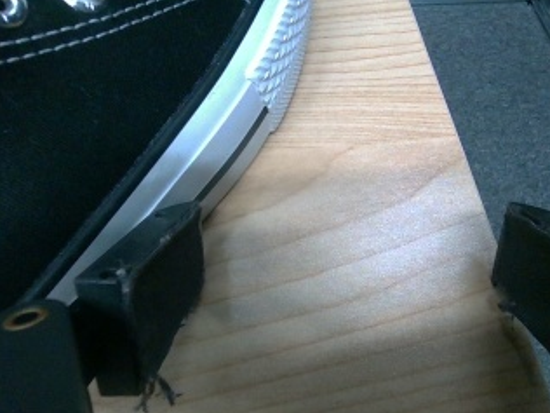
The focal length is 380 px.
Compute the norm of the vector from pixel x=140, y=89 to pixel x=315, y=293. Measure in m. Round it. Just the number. 0.06
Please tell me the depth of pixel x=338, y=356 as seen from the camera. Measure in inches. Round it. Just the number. 4
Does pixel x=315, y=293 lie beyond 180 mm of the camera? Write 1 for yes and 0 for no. 0
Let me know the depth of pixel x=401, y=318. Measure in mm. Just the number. 94
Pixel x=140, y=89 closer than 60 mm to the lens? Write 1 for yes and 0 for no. 0
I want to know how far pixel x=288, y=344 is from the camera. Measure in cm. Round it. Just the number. 9
